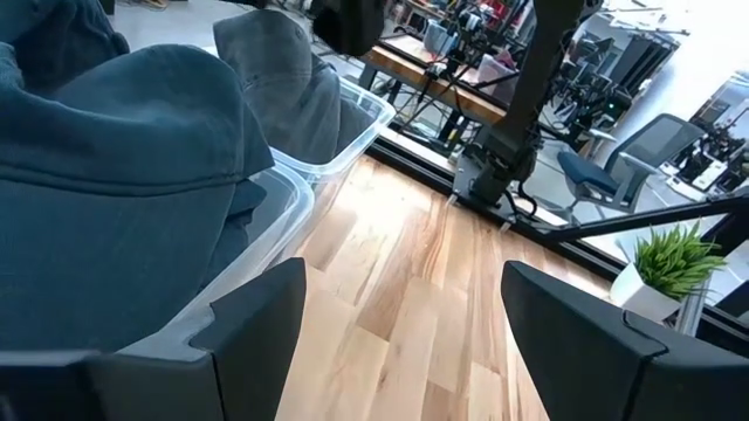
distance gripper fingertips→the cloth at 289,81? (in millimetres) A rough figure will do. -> 259
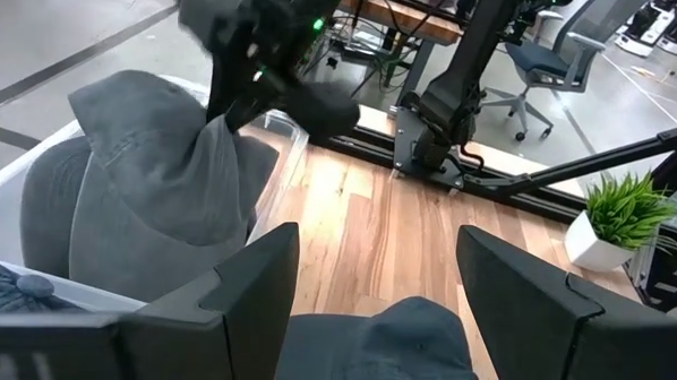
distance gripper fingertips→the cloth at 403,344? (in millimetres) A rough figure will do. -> 271
